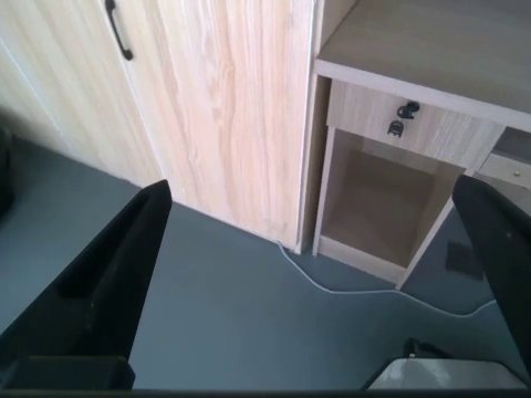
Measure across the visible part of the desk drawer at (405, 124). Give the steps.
Physical span: about 29.6 cm
Edge pixels: (329, 103), (490, 148)
Span in the image = sqrt((490 - 329)^2 + (148 - 103)^2) = 167 px
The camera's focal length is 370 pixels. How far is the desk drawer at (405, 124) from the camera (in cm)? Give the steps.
Depth = focal length * physical span / span in the image = 370 * 29.6 / 167 = 65.6 cm
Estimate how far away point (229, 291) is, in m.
1.115
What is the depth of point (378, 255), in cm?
105.7
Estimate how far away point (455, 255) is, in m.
1.213
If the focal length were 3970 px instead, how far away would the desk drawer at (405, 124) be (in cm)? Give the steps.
Depth = focal length * physical span / span in the image = 3970 * 29.6 / 167 = 703.7 cm
